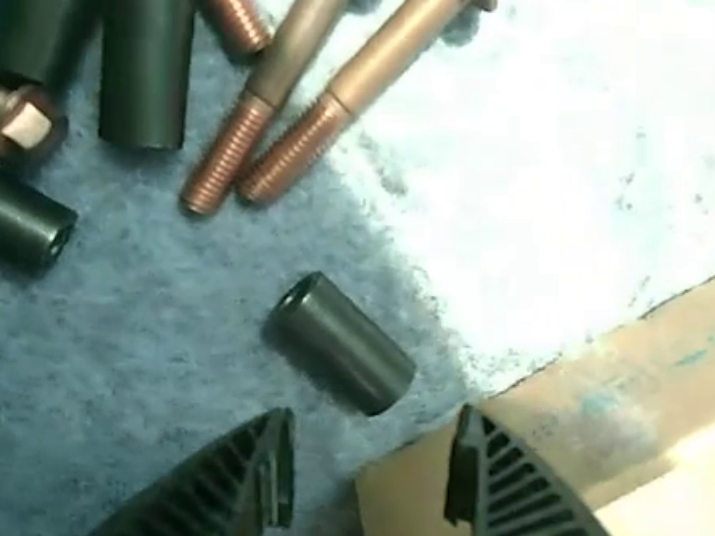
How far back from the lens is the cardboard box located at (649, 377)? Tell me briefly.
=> I'd say 6.3 inches.
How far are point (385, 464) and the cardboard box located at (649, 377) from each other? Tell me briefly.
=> ~2.6 inches
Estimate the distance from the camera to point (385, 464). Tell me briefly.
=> Roughly 7.2 inches from the viewpoint.
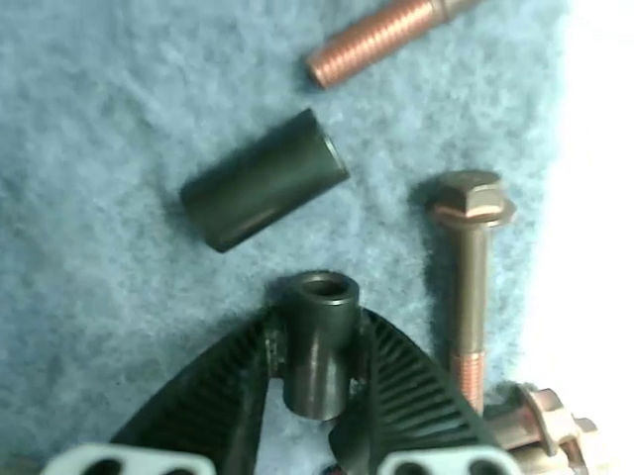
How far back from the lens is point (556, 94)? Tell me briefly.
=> I'd say 4.3 inches.
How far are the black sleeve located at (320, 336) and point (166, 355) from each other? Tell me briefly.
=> ~1.7 inches
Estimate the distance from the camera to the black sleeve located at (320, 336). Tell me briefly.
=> Roughly 4.1 inches from the viewpoint.
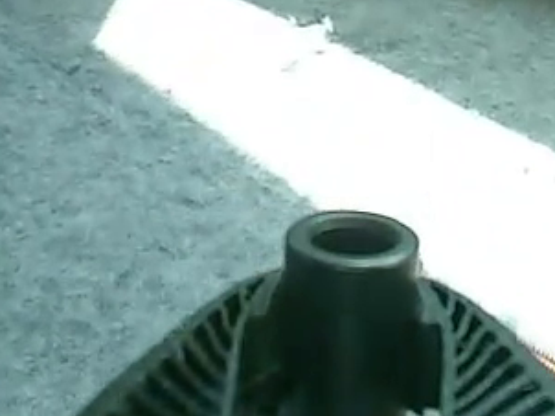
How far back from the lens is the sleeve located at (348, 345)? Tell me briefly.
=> I'd say 4.5 inches.
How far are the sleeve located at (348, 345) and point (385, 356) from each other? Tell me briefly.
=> ~0.2 inches
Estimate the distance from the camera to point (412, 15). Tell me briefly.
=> Roughly 15.9 inches from the viewpoint.
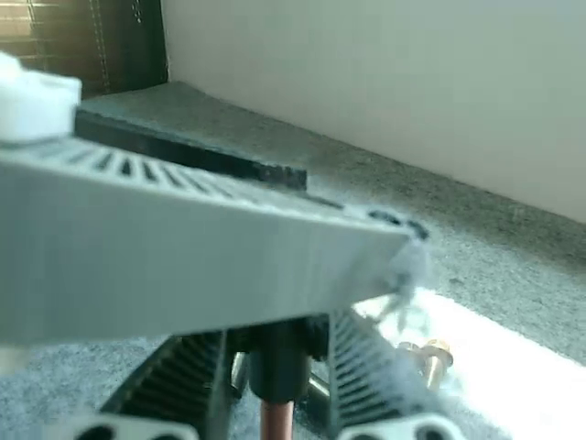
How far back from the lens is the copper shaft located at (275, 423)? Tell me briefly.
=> I'd say 4.8 inches.
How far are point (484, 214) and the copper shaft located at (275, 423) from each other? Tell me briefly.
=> ~14.1 inches
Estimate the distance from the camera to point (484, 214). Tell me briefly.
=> Roughly 16.4 inches from the viewpoint.
